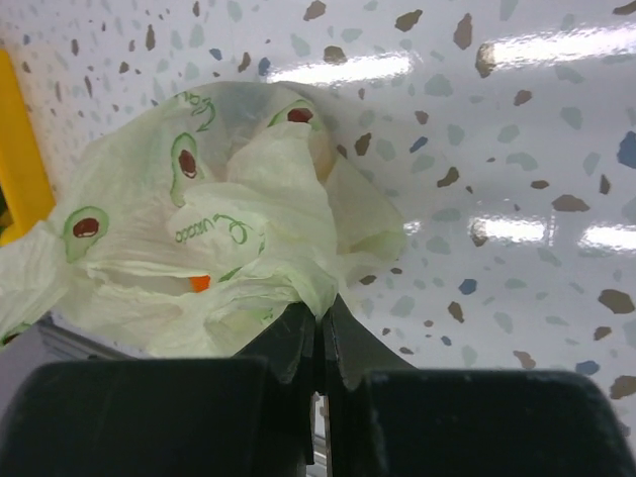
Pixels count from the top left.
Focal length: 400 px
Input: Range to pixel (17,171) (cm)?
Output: 58.2
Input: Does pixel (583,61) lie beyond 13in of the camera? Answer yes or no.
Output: no
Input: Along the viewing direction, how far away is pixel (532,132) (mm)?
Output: 257
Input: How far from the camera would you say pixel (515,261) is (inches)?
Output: 11.3
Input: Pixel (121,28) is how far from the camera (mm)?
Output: 426
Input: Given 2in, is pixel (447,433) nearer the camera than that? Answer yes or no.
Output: yes
